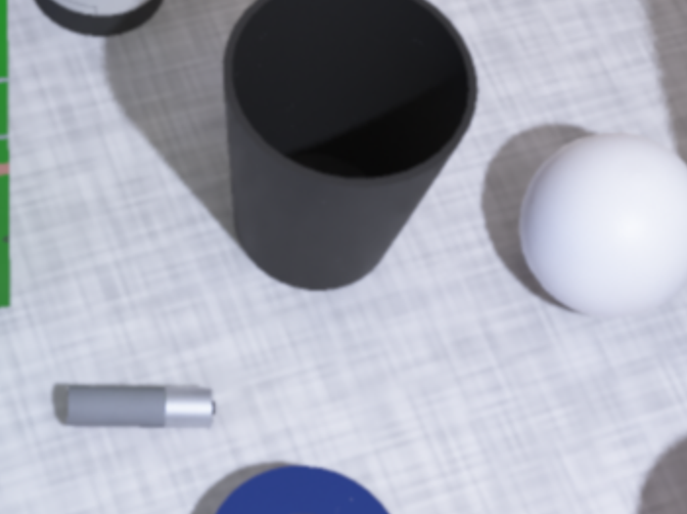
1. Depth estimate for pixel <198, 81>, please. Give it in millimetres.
760 millimetres
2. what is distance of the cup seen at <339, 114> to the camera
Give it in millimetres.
728 millimetres
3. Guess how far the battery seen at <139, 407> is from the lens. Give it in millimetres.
676 millimetres
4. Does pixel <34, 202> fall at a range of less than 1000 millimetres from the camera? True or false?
true
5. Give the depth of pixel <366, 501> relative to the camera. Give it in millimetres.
666 millimetres
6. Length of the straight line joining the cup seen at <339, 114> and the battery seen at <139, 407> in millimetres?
135 millimetres
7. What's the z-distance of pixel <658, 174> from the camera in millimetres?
690 millimetres
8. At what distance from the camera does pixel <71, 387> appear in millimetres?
677 millimetres
